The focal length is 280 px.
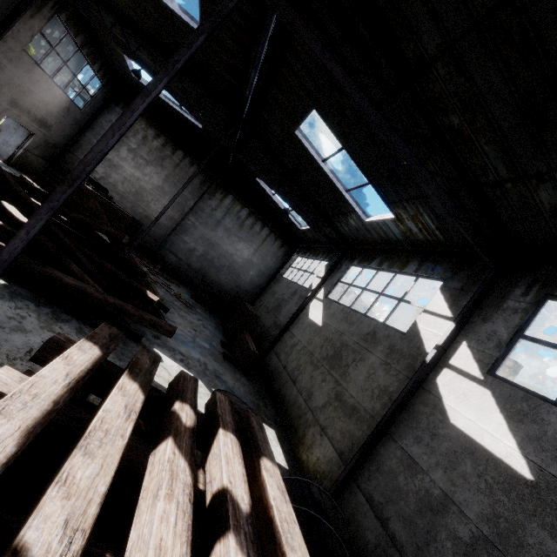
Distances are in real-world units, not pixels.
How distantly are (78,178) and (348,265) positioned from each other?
1126 cm

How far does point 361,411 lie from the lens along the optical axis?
7.47m

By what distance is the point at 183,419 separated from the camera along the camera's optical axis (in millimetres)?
2408

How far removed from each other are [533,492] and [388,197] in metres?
7.58

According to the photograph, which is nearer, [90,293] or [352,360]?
[90,293]

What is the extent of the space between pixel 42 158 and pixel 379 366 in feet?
69.7

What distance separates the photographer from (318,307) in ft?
43.0

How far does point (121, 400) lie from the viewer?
82.2 inches

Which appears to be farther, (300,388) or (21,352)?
(300,388)

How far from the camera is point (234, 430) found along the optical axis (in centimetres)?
285

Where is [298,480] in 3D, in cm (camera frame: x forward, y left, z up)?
(425, -31, -309)

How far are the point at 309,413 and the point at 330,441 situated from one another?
4.67 feet

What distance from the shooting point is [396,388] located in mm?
7086

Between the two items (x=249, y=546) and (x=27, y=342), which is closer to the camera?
(x=249, y=546)

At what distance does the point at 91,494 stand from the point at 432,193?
693 cm

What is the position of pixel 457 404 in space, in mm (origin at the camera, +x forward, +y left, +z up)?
(5734, -3683, -2589)

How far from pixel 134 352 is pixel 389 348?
701 cm

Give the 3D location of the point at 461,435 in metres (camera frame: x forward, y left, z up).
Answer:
(5.32, -3.50, -3.00)

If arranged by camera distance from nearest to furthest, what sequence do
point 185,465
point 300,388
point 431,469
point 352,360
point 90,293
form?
1. point 185,465
2. point 431,469
3. point 90,293
4. point 352,360
5. point 300,388

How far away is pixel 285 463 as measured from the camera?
7.57m

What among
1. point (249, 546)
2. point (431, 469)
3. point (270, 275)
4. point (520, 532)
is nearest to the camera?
point (249, 546)

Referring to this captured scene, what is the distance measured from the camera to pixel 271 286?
69.9ft

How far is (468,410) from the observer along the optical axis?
550 centimetres
